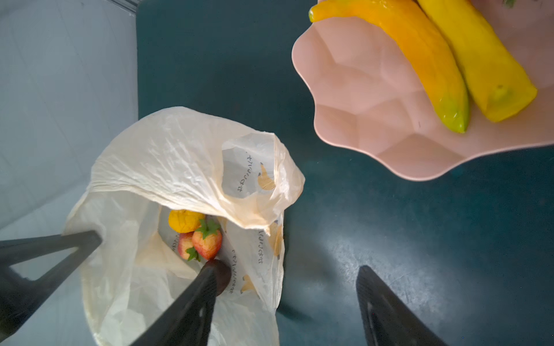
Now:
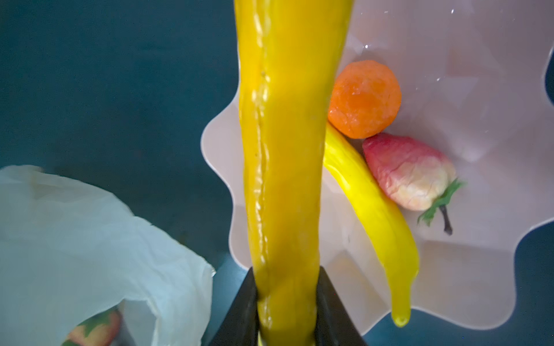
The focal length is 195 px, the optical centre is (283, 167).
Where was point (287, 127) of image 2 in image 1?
out of view
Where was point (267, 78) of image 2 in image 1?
out of view
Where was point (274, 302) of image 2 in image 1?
moved
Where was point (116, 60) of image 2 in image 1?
[220, 43]
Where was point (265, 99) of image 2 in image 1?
out of view
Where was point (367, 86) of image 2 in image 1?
out of view
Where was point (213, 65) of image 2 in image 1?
[293, 24]
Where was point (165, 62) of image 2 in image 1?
[255, 33]
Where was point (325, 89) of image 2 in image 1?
out of view
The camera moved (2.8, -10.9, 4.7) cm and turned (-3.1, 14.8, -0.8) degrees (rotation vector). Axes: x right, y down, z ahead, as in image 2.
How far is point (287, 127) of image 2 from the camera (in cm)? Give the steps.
In image 1: out of view, so can't triangulate
Depth ≈ 5.4 cm
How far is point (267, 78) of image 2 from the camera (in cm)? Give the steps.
In image 1: out of view, so can't triangulate
Depth ≈ 5.1 cm
